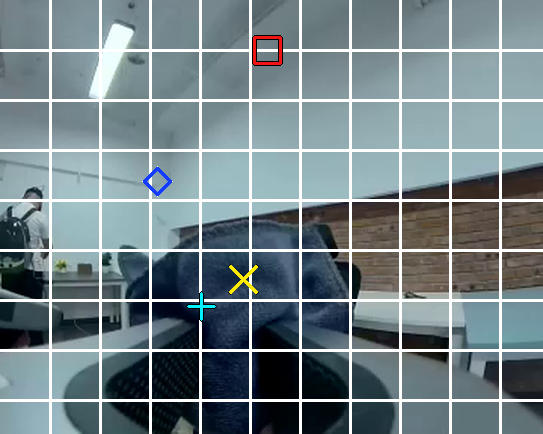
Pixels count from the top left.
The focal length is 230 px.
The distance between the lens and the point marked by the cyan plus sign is 0.3 ft.
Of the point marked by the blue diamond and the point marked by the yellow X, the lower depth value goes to the point marked by the yellow X.
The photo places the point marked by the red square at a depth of 6.7 ft.
